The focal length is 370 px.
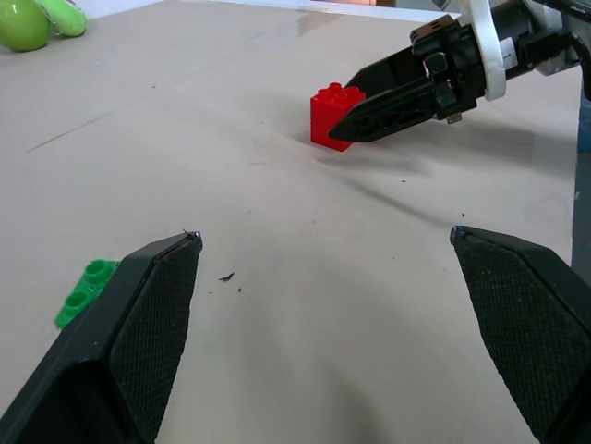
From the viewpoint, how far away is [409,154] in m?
0.272

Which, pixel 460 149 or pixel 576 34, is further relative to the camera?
pixel 460 149

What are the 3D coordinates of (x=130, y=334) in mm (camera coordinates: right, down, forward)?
(-28, 19, 61)

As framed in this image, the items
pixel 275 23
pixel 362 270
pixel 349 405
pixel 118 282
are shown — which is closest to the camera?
pixel 118 282

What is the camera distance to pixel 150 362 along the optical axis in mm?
67

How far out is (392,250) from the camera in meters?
0.201

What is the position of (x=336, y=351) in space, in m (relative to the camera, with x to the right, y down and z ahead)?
(0.017, 0.056, 0.156)

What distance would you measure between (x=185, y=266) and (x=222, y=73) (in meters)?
0.373

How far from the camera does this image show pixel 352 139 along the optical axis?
0.856 feet

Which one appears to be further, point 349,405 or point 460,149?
point 460,149

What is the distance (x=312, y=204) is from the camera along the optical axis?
9.18 inches

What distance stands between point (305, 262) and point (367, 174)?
0.092m

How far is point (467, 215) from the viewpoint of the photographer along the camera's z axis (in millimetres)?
219

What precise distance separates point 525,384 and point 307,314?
0.109m

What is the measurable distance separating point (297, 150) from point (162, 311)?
224mm

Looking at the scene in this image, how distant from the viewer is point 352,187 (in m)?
0.245

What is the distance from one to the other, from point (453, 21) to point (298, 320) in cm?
20.1

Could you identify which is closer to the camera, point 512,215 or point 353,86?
point 512,215

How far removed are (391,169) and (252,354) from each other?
0.164 meters

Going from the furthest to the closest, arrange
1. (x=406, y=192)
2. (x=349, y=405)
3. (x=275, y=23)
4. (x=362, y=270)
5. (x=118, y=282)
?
1. (x=275, y=23)
2. (x=406, y=192)
3. (x=362, y=270)
4. (x=349, y=405)
5. (x=118, y=282)

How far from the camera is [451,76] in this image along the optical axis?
0.221m

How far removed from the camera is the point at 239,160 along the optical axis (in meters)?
0.273

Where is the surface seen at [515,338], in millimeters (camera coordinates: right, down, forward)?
(45, 24, 74)
